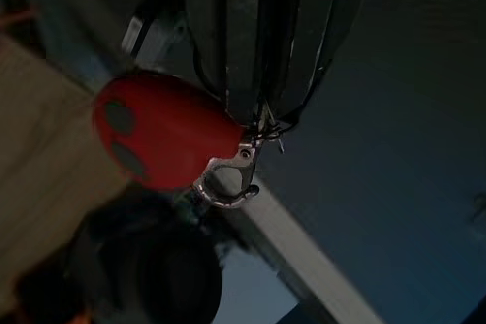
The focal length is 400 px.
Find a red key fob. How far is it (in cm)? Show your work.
Position in the image: (160, 127)
Endpoints: (117, 79), (204, 170)
Size in the image = √((204 − 117)² + (170 − 79)²) = 126 px
Actual size ≈ 3.2 cm
Distance from the camera = focal length × actual size / size in the image = 400 × 3.2 / 126 = 10.2 cm
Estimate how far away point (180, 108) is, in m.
0.099
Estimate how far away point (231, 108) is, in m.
0.089
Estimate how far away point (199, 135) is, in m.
0.099
